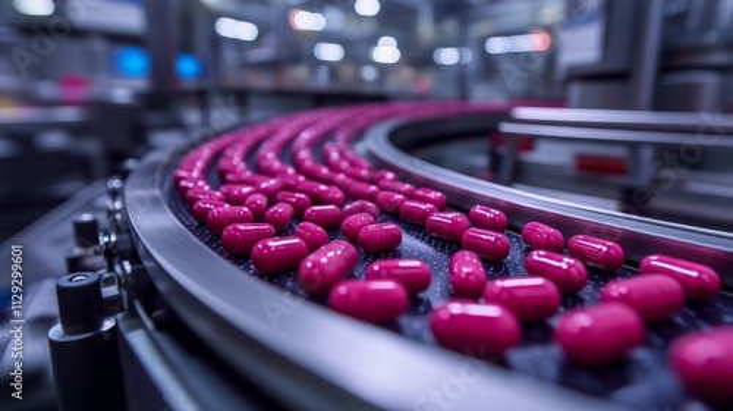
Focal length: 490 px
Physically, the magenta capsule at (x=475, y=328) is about 1.7 cm in length.
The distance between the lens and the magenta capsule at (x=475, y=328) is 9.2 cm.
